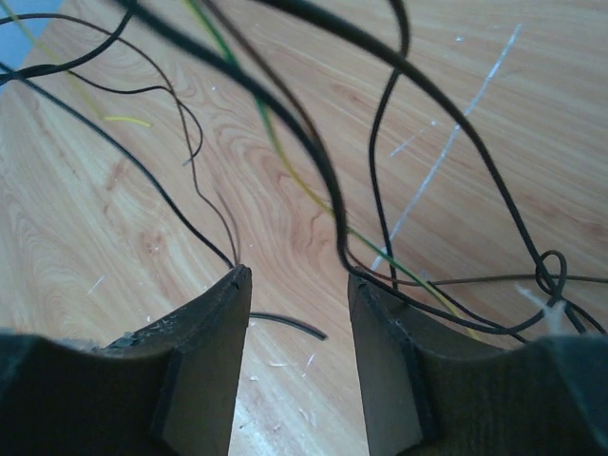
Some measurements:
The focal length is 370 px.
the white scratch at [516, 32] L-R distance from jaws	0.122 meters to the right
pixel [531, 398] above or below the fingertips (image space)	below
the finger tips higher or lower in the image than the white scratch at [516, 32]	lower
